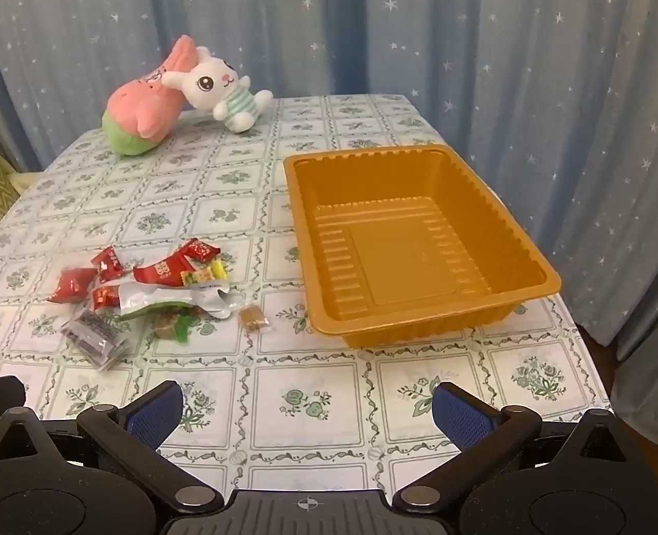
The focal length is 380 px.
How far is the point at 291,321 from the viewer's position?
0.35m

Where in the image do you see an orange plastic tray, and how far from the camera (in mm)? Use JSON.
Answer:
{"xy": [416, 246], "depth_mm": 425}

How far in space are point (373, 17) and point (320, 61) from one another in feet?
0.57

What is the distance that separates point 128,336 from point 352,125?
52.5cm

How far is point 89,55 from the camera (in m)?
0.84

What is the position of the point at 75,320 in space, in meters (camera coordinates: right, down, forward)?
(-0.257, 0.050, 0.327)

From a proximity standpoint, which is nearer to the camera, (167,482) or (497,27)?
(167,482)

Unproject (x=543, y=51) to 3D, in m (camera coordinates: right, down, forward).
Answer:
(0.492, -0.497, 0.675)

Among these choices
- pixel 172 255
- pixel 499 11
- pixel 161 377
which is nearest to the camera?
pixel 161 377

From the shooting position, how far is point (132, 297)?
1.097 feet

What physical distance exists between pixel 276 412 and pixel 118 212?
0.40 metres

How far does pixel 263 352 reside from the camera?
0.33 m

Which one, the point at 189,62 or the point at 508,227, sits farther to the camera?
the point at 189,62

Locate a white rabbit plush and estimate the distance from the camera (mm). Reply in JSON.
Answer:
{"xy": [221, 87], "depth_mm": 610}

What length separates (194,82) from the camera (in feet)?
1.93

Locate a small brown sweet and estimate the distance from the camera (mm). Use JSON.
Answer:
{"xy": [253, 320], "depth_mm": 339}

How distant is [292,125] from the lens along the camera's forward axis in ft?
2.23

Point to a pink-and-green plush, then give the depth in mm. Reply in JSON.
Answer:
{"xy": [144, 107], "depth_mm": 559}

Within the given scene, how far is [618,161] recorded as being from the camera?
2.788 feet

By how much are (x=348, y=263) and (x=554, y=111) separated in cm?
71.8

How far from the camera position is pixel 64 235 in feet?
1.54
